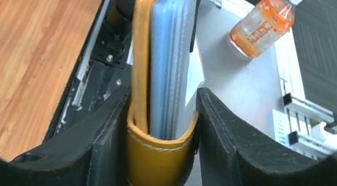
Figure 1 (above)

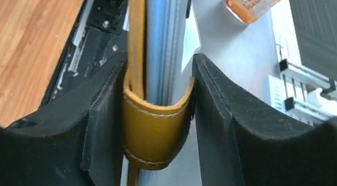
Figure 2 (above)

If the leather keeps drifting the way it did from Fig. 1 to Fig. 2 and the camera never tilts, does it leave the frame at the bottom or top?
top

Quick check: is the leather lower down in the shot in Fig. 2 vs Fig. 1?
no

